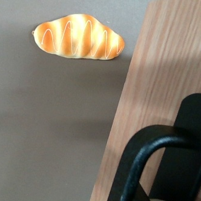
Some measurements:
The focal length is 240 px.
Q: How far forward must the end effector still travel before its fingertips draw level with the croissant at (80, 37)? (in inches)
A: 7.0 inches
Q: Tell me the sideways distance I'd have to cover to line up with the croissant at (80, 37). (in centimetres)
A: right: 3.0 centimetres
